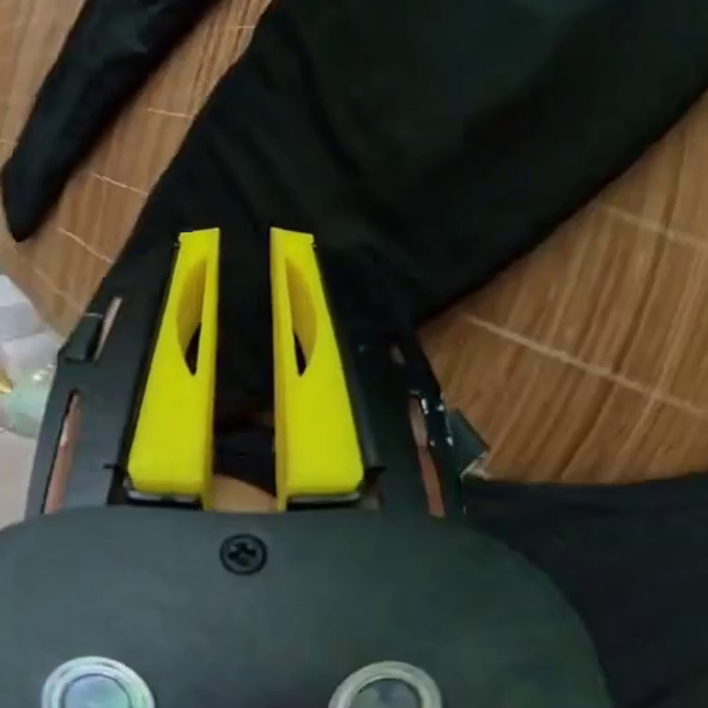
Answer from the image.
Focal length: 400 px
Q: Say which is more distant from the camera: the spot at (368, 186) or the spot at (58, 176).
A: The farther one is the spot at (58, 176).
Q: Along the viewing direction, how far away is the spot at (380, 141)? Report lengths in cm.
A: That's 20.9 cm.
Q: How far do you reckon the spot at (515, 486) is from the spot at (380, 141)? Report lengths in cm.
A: approx 21.8 cm
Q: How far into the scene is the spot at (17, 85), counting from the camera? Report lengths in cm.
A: That's 39.9 cm.
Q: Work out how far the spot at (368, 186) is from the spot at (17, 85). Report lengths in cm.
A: 68.6 cm or so.
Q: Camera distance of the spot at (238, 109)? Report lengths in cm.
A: 23.1 cm or so.
